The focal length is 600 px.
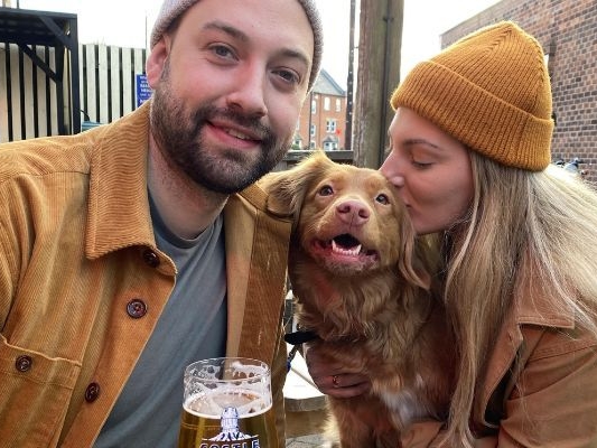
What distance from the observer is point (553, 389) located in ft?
5.31

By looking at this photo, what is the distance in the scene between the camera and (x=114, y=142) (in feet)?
5.15

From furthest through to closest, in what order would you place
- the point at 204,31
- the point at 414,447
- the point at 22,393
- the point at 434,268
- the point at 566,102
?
the point at 566,102, the point at 434,268, the point at 414,447, the point at 204,31, the point at 22,393

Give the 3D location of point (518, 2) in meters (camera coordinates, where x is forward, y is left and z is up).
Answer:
(12.01, -4.46, 4.49)

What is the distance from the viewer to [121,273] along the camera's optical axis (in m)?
1.45

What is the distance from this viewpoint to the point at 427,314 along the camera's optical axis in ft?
7.39

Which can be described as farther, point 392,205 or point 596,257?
point 392,205

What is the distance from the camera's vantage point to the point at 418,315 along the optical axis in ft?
7.36

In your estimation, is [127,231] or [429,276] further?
[429,276]

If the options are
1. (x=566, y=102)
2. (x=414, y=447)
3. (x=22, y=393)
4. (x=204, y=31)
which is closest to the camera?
(x=22, y=393)

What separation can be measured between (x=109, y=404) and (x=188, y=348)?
0.95ft

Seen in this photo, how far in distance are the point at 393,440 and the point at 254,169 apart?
117 centimetres

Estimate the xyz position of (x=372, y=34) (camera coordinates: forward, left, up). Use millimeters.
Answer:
(3485, -432, 1109)

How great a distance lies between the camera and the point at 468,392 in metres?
1.79

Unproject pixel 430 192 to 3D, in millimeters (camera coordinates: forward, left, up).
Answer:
(2006, -446, 108)

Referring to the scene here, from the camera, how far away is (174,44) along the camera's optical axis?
65.6 inches

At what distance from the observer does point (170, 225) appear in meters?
1.69

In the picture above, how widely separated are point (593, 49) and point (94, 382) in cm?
984

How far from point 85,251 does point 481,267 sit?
1135mm

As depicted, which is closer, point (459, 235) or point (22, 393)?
point (22, 393)

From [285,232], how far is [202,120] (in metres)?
0.54

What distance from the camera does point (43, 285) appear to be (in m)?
1.32

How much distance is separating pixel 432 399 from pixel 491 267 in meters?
0.59
